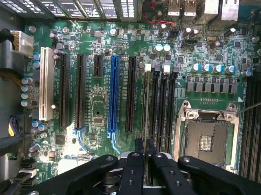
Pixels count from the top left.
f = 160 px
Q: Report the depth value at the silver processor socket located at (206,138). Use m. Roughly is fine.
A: 0.19
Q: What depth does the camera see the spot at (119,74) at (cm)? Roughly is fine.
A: 19
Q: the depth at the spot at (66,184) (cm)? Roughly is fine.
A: 8
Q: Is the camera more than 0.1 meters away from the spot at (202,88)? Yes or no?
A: Yes
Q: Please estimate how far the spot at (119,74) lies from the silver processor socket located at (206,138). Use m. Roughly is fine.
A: 0.13
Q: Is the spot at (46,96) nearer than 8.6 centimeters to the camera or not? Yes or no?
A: No
